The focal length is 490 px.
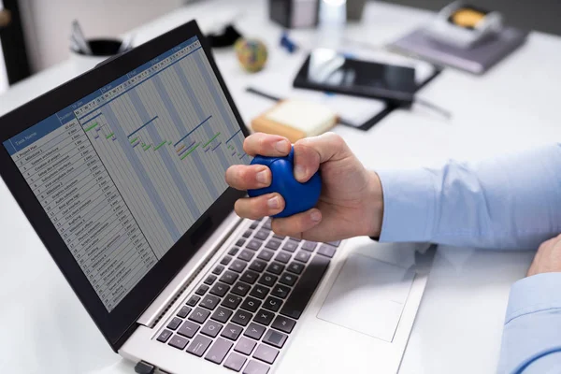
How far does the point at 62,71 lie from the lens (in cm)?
94

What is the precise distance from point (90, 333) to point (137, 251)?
0.10m

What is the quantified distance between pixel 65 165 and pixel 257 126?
390 mm

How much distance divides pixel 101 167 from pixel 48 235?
0.26 ft

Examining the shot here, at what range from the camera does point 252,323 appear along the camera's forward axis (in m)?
0.45

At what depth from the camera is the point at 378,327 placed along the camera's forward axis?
461 millimetres

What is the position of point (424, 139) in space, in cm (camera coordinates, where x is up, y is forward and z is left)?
(8, 79, -24)

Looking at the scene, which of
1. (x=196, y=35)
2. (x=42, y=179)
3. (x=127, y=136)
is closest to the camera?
(x=42, y=179)

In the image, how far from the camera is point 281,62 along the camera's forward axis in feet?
3.34

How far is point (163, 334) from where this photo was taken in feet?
1.45

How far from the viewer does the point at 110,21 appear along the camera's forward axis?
142 cm

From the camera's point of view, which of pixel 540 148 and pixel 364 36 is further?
pixel 364 36

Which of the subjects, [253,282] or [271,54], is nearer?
[253,282]

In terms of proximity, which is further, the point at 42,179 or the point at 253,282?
the point at 253,282

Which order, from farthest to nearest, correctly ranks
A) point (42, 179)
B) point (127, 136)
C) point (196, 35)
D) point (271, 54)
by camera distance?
1. point (271, 54)
2. point (196, 35)
3. point (127, 136)
4. point (42, 179)

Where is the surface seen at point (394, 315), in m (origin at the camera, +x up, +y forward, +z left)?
(-0.13, 0.48, -0.11)

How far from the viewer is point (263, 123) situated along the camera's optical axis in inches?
29.9

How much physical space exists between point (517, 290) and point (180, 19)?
0.98 meters

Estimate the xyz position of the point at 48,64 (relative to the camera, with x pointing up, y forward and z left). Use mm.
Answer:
(412, 1640, 785)

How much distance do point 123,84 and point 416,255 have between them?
0.37 m

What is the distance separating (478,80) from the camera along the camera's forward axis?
0.96 metres

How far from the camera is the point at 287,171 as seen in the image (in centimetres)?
46

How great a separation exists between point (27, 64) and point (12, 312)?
1.43 meters
